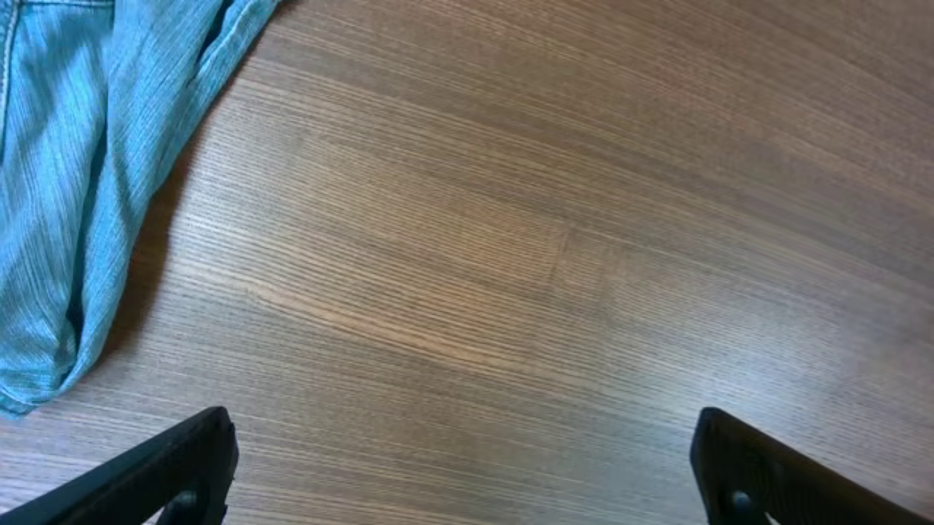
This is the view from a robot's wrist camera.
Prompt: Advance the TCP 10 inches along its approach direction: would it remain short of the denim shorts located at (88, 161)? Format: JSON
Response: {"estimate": false}

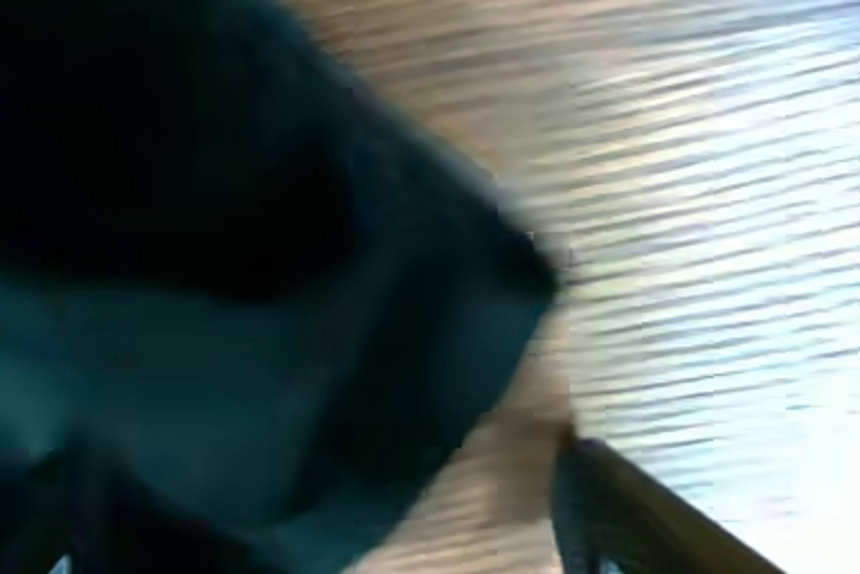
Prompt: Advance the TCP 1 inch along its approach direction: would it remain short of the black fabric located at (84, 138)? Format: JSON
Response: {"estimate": false}

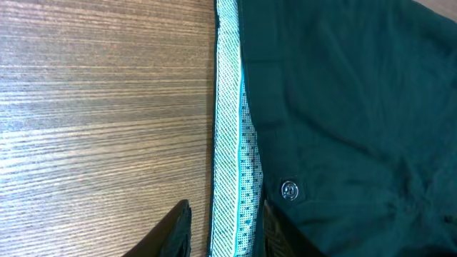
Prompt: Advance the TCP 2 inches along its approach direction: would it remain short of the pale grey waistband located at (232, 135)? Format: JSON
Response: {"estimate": true}

